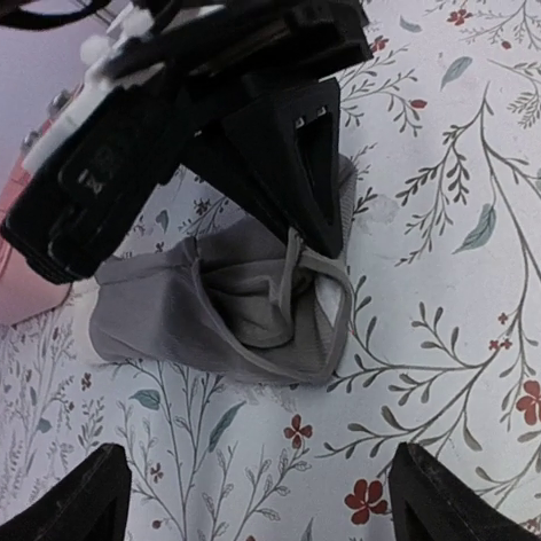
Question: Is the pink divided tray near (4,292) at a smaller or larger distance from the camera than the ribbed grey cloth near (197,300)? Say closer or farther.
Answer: farther

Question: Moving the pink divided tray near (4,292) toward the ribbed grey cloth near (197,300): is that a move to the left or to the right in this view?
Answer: right

